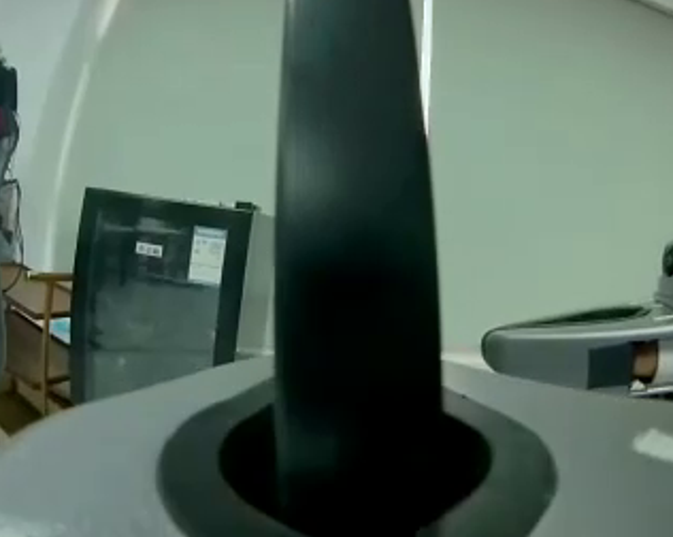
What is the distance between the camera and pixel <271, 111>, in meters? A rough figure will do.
1.26
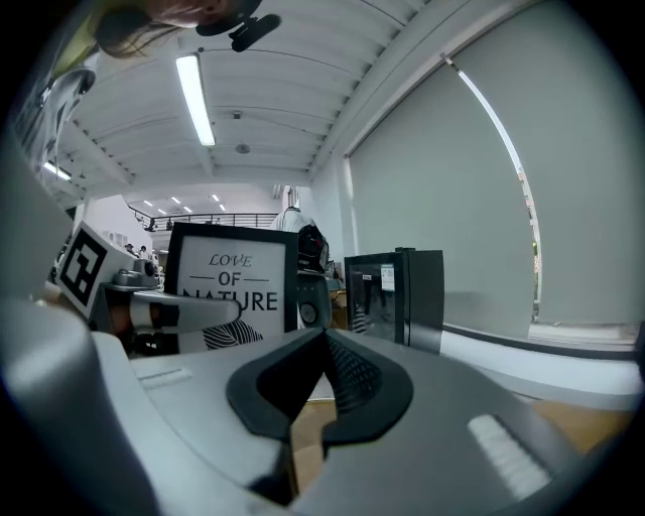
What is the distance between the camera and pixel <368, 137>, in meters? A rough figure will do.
1.61
